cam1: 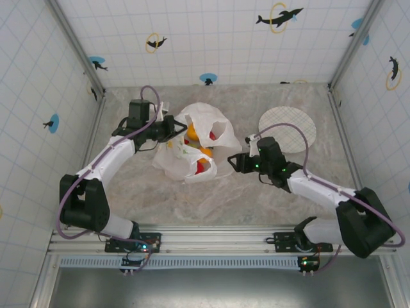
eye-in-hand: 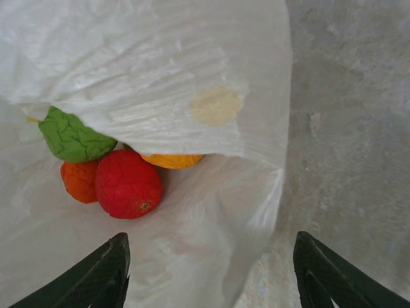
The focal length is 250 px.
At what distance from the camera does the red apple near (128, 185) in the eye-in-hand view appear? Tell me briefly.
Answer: That's 0.217 metres.
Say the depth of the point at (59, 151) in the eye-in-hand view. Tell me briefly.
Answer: Its depth is about 0.209 metres.
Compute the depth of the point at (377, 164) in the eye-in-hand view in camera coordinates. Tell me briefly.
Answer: Roughly 0.168 metres from the viewpoint.
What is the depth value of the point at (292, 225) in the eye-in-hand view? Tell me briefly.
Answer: The camera is 0.183 metres from the point at (292, 225) in the eye-in-hand view.
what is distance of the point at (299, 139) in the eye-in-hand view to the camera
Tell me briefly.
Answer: Approximately 0.202 metres.
